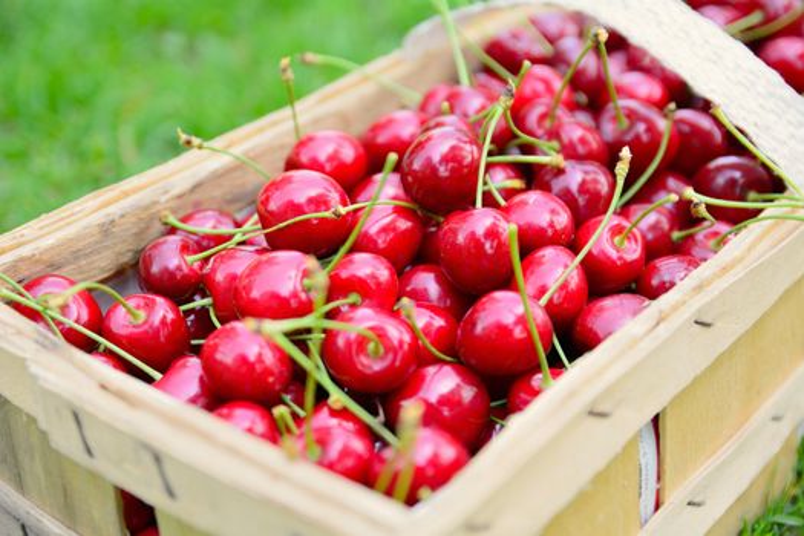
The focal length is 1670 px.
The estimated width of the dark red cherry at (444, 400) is 2.3 centimetres.
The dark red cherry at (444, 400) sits 41.7 centimetres from the camera.
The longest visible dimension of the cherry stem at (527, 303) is 4.0 centimetres.
